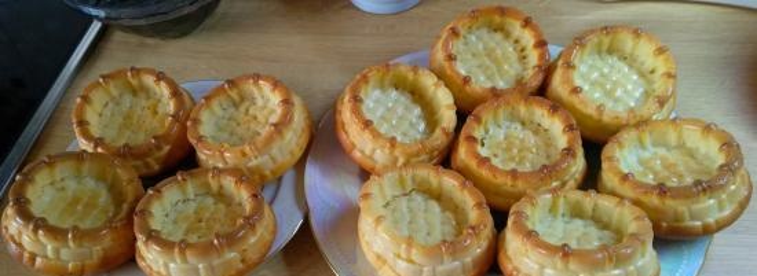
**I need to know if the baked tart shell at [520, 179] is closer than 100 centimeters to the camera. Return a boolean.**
true

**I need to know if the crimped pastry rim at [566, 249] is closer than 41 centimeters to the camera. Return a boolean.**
false

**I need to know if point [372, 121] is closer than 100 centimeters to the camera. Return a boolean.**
true

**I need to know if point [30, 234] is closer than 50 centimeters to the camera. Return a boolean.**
false

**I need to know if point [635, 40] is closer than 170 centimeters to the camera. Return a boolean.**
true

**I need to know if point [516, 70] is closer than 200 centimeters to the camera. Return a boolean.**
true

